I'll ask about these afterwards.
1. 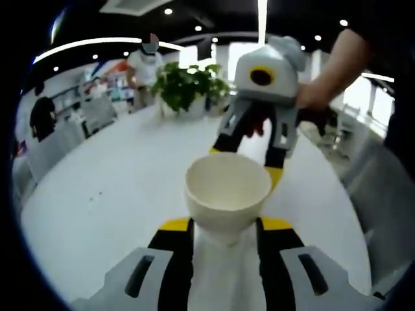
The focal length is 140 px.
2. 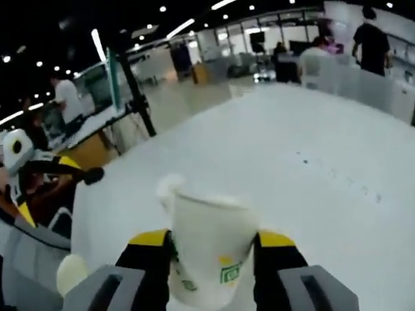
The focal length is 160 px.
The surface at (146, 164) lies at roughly 0.477 m from the camera.
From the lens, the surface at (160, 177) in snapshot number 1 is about 0.294 m away.
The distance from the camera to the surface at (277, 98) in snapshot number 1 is 0.146 m.
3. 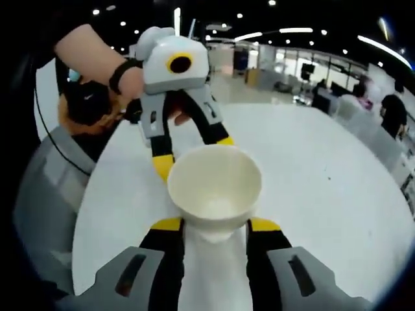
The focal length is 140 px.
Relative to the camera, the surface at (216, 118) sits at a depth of 0.165 m.
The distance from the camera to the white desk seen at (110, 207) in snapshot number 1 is 0.205 m.
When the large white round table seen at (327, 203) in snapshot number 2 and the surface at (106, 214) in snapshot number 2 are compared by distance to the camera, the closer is the large white round table seen at (327, 203) in snapshot number 2.
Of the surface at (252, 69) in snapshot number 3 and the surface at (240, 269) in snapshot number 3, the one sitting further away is the surface at (252, 69) in snapshot number 3.
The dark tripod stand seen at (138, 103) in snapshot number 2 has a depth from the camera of 0.667 m.
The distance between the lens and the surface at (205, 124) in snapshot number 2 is 0.617 m.
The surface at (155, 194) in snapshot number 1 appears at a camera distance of 0.250 m.
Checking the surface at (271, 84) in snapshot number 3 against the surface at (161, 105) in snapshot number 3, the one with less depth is the surface at (161, 105) in snapshot number 3.
